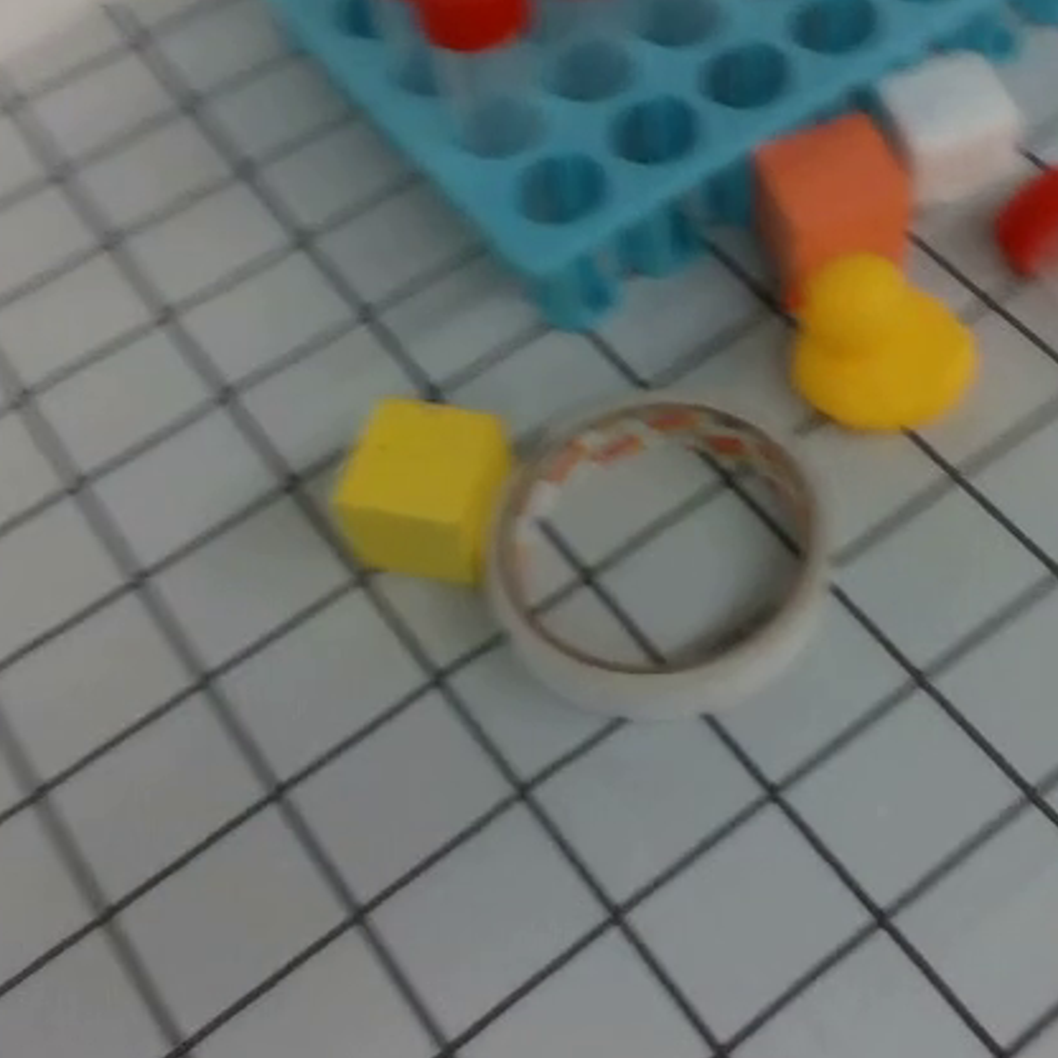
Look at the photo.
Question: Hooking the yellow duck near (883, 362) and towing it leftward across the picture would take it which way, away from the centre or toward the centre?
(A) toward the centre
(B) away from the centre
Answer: A

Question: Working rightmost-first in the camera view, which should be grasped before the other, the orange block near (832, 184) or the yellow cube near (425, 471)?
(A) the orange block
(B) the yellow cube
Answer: A

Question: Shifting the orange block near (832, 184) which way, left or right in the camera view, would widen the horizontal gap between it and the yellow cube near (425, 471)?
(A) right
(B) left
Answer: A

